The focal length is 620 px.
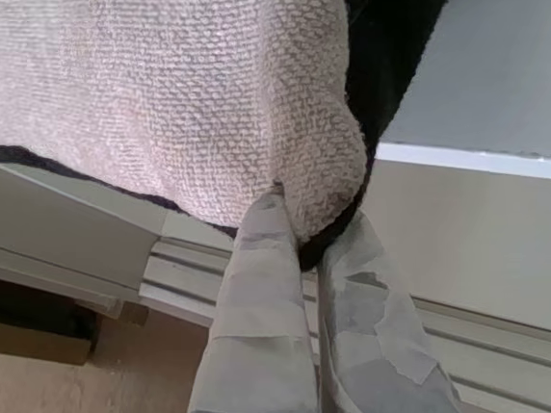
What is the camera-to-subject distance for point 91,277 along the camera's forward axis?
0.798 meters

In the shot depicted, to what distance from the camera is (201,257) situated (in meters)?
0.803

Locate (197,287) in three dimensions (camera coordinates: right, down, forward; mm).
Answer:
(-103, 106, 797)

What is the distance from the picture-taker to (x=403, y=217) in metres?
0.672

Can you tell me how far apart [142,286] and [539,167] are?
712mm

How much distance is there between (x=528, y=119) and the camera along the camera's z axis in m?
0.202

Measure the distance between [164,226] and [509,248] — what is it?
452 mm

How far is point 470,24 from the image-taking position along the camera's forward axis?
0.221 meters

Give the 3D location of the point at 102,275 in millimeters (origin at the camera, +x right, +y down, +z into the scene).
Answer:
(-231, 92, 807)

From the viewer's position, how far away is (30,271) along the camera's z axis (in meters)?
0.723

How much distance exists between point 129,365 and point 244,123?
86.9 centimetres

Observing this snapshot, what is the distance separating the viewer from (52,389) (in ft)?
3.368

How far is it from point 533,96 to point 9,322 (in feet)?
2.764

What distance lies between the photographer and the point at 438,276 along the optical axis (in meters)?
0.637

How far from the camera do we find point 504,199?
2.037 ft

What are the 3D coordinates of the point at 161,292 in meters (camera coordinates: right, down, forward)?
(-0.156, 0.117, 0.825)
